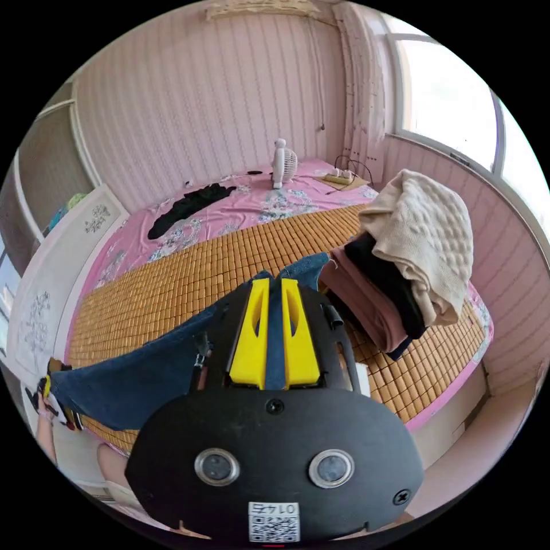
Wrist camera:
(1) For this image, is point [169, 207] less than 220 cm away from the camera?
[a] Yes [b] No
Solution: a
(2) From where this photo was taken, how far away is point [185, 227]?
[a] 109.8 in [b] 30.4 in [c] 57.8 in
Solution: b
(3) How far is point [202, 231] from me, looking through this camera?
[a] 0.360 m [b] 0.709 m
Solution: b
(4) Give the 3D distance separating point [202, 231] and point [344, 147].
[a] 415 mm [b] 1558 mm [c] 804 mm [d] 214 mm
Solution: b
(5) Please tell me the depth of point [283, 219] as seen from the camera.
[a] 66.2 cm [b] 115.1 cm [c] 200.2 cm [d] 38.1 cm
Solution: a
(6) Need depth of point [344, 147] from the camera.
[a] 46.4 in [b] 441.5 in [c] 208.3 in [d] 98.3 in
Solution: a
